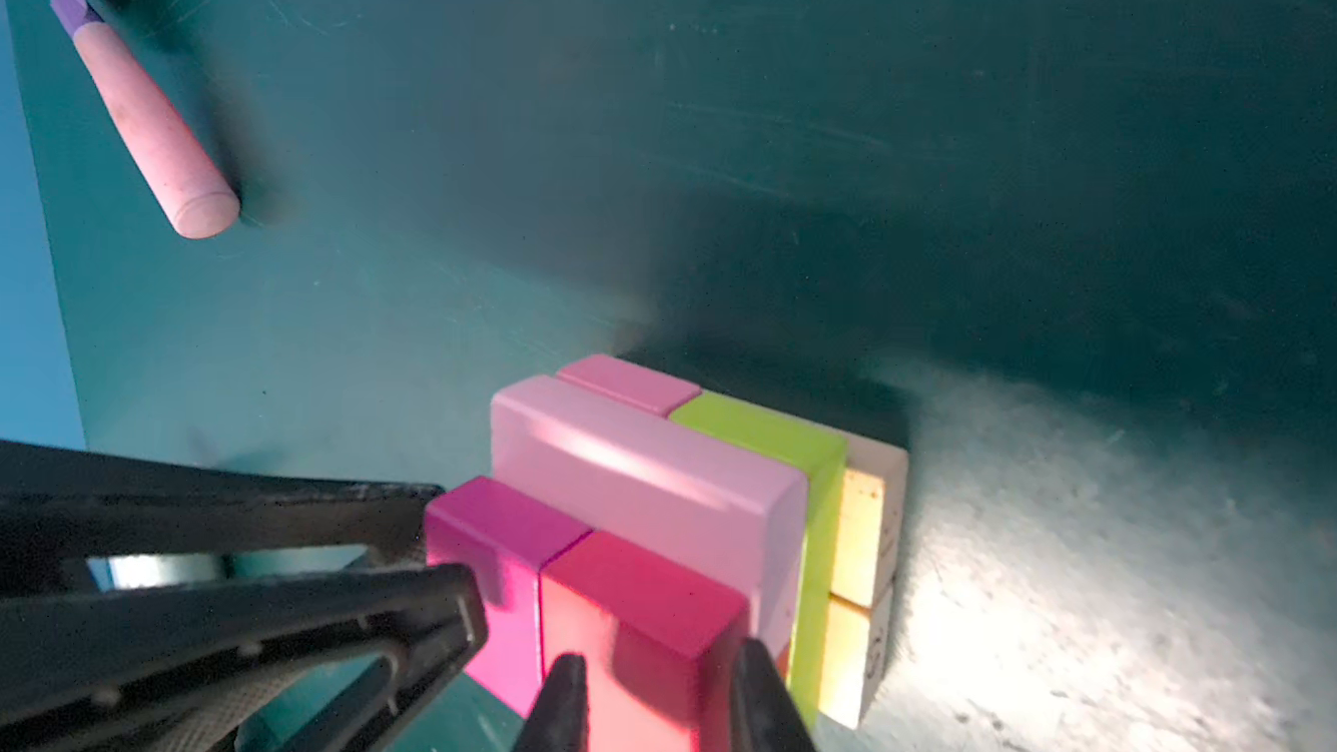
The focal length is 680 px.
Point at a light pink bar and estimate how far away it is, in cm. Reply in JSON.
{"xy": [711, 505], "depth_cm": 10.3}
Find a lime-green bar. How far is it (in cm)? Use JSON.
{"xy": [758, 430], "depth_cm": 12.2}
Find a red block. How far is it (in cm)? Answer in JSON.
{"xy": [658, 626], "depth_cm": 9.6}
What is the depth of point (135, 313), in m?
0.41
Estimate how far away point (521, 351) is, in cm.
19.2
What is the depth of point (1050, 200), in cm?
10.7
